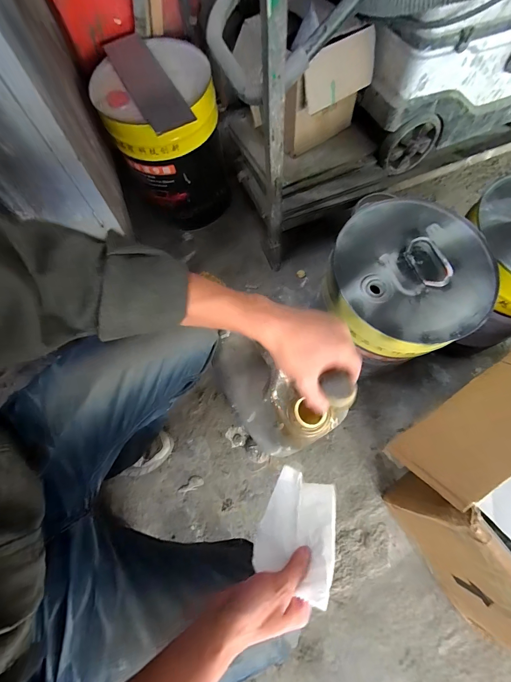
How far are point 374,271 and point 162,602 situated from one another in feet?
1.84

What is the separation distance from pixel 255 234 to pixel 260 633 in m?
0.85

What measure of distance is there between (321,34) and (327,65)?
13.5 cm

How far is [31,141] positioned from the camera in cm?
44.5

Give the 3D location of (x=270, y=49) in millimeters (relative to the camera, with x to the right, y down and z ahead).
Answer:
(21, -404, 422)

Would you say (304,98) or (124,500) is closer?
(304,98)

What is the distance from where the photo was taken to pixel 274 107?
0.48 m

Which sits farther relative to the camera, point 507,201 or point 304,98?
point 304,98

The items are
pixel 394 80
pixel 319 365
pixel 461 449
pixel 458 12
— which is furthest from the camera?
pixel 394 80

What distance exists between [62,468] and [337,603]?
1.978ft

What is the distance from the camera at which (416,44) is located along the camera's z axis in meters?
0.58

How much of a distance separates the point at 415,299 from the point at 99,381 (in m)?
0.48

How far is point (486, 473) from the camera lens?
0.41m

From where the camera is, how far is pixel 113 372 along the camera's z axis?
40.8 cm

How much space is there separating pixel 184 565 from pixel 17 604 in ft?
0.82

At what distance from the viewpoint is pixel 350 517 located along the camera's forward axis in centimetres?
68.6

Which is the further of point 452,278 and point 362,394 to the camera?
point 362,394

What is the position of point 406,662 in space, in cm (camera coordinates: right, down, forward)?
(29.4, 62.4, 59.1)

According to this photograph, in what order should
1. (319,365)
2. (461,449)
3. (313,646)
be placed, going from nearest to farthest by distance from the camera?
(319,365) → (461,449) → (313,646)

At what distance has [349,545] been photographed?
2.191 ft

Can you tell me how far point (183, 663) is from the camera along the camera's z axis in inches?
11.06

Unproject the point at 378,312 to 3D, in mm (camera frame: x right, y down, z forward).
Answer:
(193, -45, 477)

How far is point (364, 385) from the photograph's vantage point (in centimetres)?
77.4
